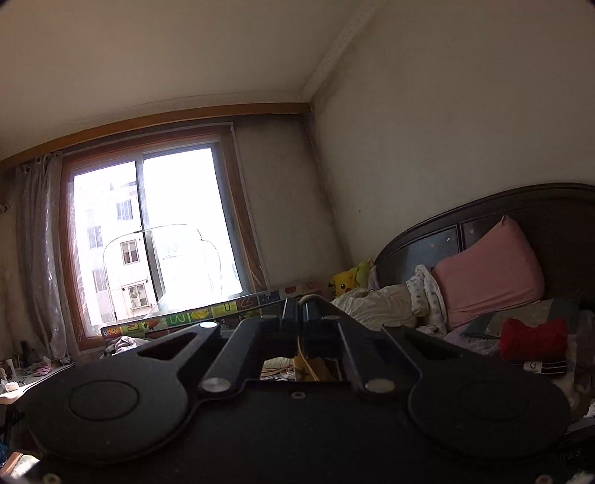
Length of the straight line joining the pink pillow @ [487, 272] and the point at [494, 156]? Tell me briefly.
Answer:
Taking depth into account, the pink pillow @ [487, 272] and the point at [494, 156] are 53 cm apart.
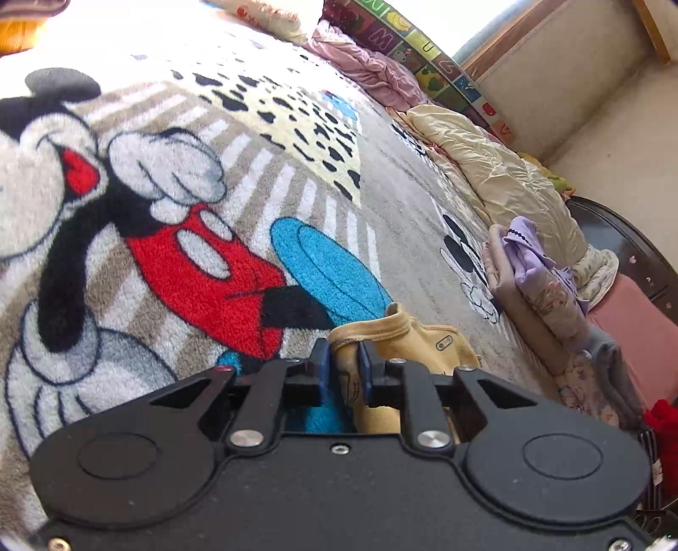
Length of the straight line joining the point at [174, 453] and the point at [424, 18]? Tell me briefly.
Answer:
Taking depth into account, the point at [174, 453] and the point at [424, 18] are 185 cm apart.
